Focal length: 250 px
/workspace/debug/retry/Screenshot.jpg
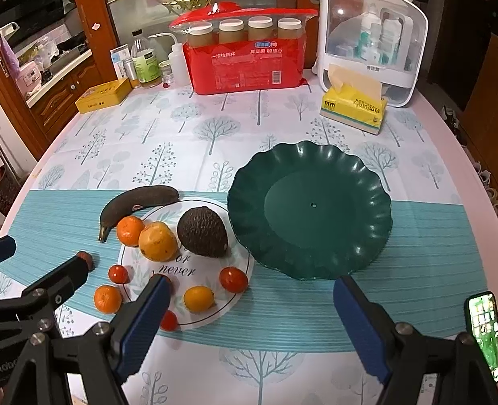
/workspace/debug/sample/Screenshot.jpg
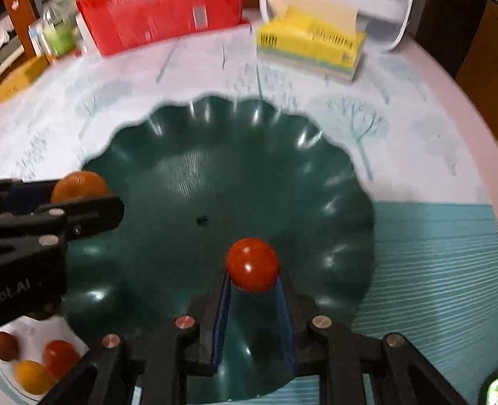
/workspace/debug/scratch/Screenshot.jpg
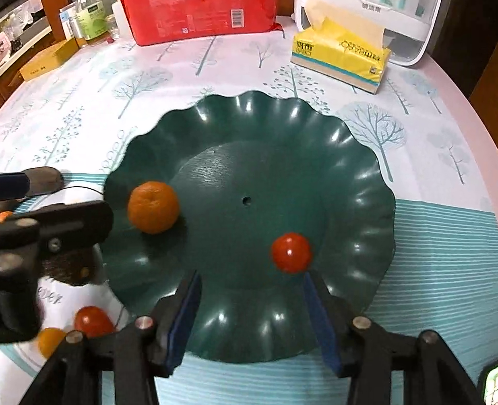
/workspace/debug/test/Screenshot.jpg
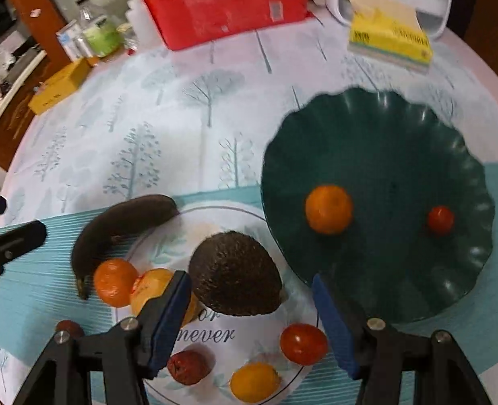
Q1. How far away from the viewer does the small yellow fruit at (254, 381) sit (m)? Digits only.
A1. 0.139

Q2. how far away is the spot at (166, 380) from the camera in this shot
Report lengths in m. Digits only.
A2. 0.168

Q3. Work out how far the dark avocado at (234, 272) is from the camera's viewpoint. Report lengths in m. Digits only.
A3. 0.152

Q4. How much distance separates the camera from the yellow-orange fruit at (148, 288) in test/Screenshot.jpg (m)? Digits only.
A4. 0.157

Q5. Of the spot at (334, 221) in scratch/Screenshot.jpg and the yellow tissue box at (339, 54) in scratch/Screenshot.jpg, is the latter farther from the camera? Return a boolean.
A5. true

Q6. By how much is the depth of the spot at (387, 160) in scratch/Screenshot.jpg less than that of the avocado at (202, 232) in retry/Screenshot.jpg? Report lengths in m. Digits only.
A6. 0.064

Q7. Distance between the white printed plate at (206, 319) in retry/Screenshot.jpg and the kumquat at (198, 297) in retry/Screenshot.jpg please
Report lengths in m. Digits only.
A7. 0.034

